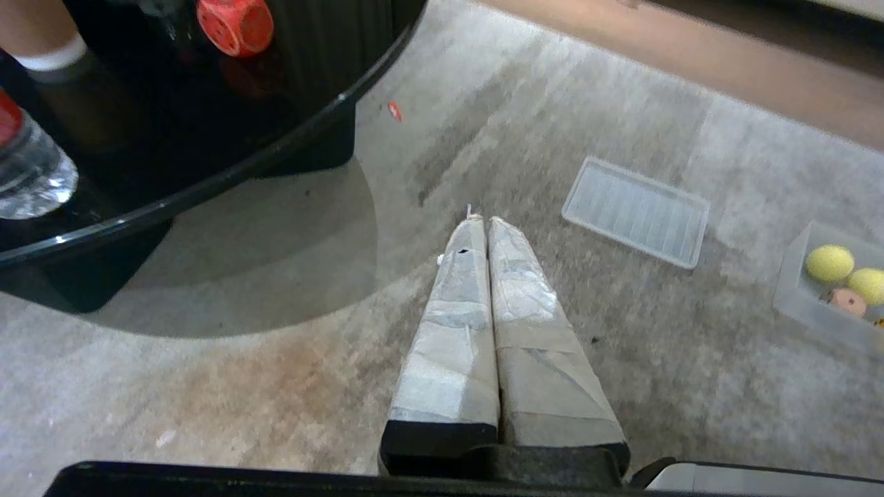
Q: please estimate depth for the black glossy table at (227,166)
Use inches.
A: 14.3 inches
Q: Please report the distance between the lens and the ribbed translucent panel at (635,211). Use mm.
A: 896 millimeters
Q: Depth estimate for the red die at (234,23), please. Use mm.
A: 406 millimeters
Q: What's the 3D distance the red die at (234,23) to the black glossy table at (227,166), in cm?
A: 14.8 centimeters
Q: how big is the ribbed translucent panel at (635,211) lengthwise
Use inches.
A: 10.8 inches
